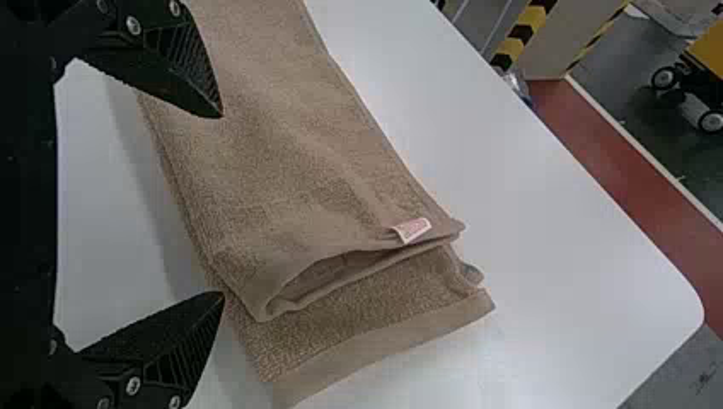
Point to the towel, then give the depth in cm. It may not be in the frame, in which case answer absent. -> (282, 154), 28 centimetres
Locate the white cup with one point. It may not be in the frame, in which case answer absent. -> absent
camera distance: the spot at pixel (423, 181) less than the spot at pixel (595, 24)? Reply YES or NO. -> YES
